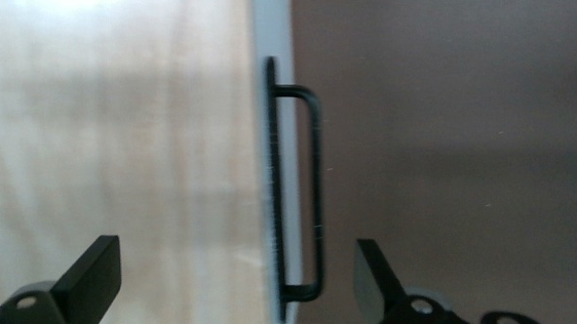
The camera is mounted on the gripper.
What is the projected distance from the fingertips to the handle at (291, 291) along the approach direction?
Approximately 5.4 inches.
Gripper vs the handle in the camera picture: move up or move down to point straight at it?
Down.
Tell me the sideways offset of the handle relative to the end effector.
Right: 1.3 inches.
